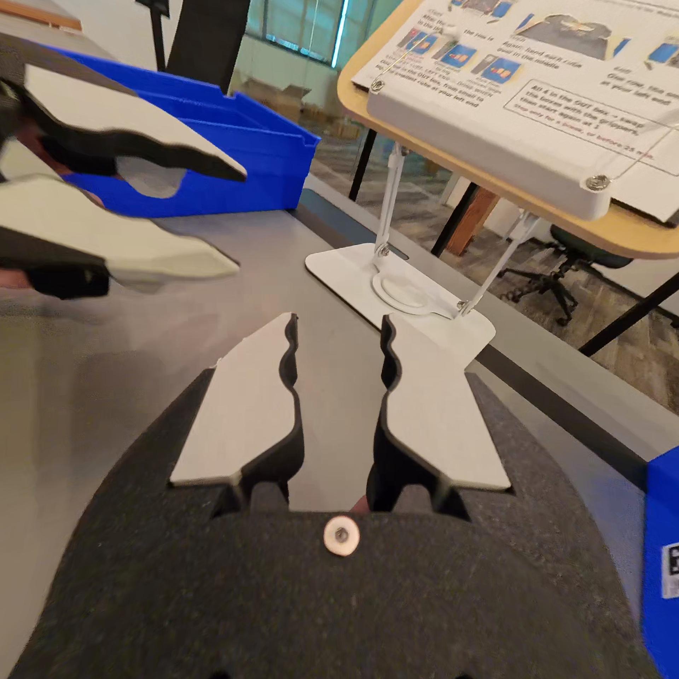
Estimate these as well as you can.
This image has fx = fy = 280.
<question>From the spot at pixel (459, 188), how far is the spot at pixel (286, 423)?
a. 0.965 metres
b. 2.053 metres
c. 4.365 metres</question>
<answer>c. 4.365 metres</answer>
<question>How far away does the spot at pixel (286, 423) sit from the point where this was shot?
a. 0.073 metres
b. 0.045 metres</question>
<answer>a. 0.073 metres</answer>
<question>Which one's nearer, the spot at pixel (459, 188) or the spot at pixel (92, 202)?
a. the spot at pixel (92, 202)
b. the spot at pixel (459, 188)</question>
<answer>a. the spot at pixel (92, 202)</answer>
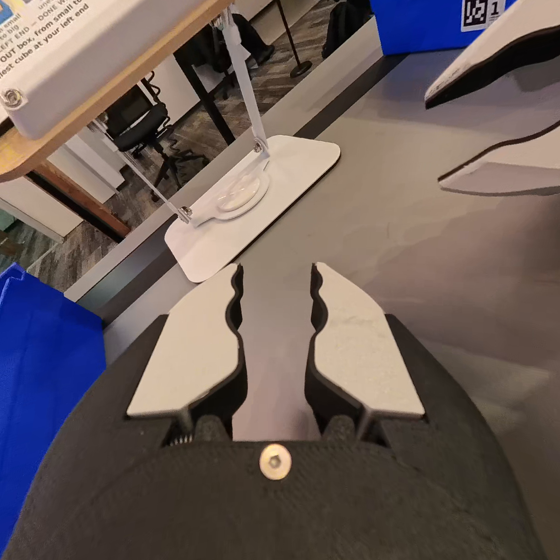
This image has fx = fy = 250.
<question>From the spot at pixel (460, 8), how far is the spot at pixel (250, 199)?
a. 0.288 metres
b. 0.139 metres
c. 0.067 metres</question>
<answer>a. 0.288 metres</answer>
<question>How far away does the spot at pixel (144, 341) sit from the point where this was shot?
a. 0.037 metres
b. 0.079 metres
c. 0.008 metres
d. 0.017 metres</question>
<answer>b. 0.079 metres</answer>
<question>Which one's nearer, the spot at pixel (401, 275) or the spot at pixel (468, 91)?
a. the spot at pixel (468, 91)
b. the spot at pixel (401, 275)</question>
<answer>a. the spot at pixel (468, 91)</answer>
